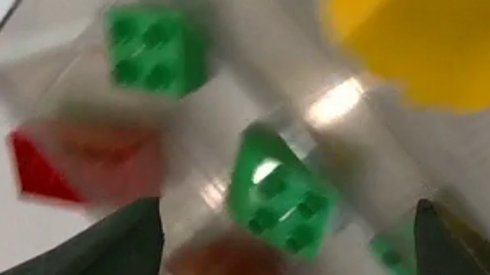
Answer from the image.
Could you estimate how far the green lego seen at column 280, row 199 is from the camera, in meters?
0.237
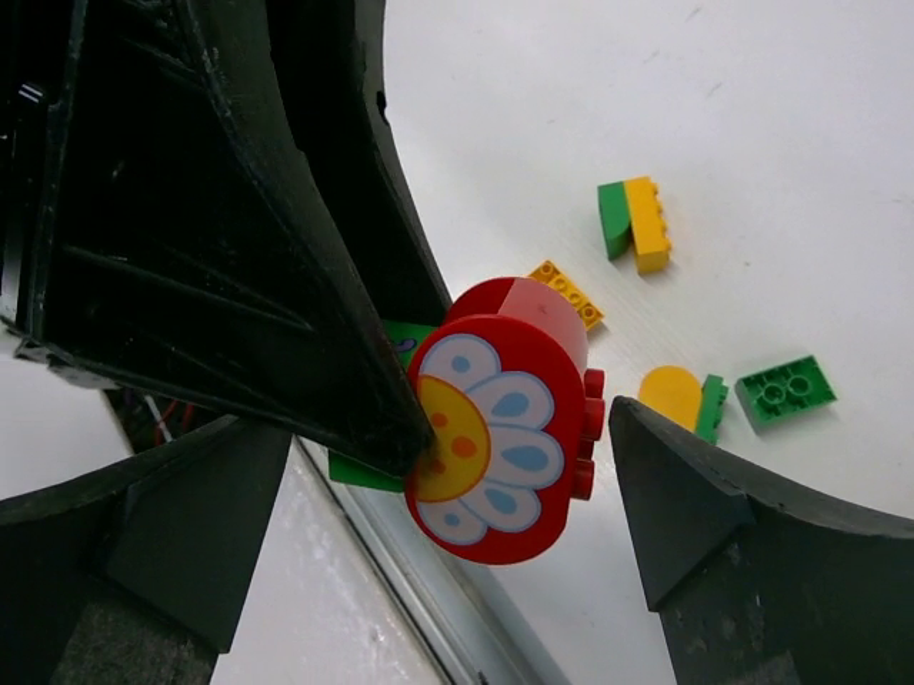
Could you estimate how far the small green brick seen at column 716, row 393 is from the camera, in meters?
0.349
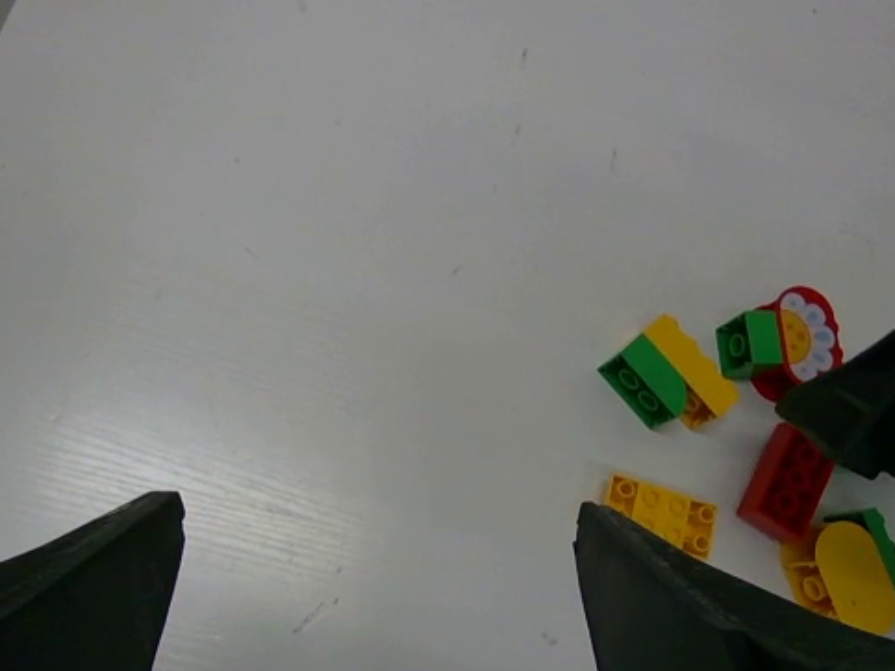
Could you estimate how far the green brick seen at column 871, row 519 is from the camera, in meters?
0.397
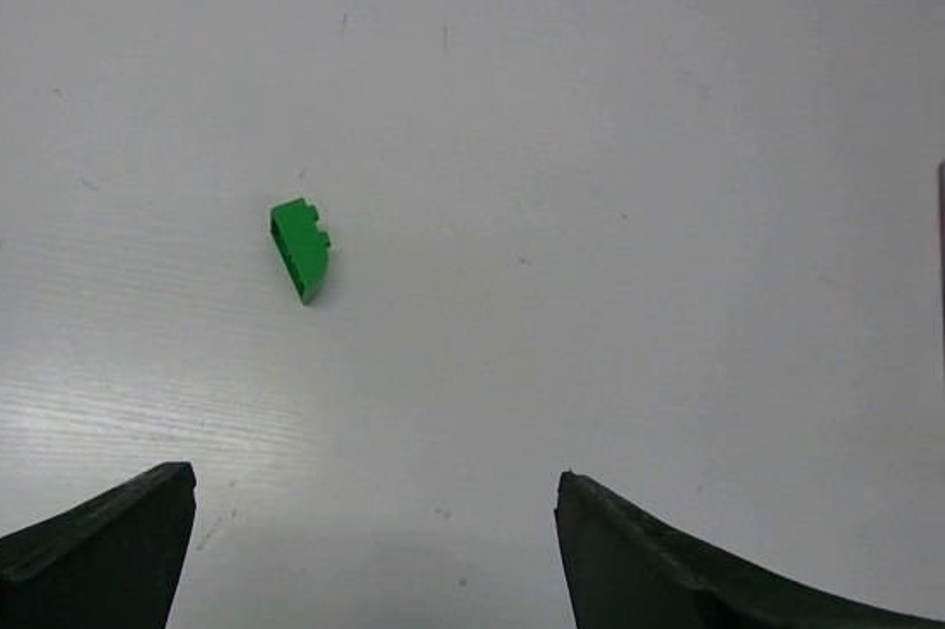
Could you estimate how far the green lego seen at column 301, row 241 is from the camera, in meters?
0.354
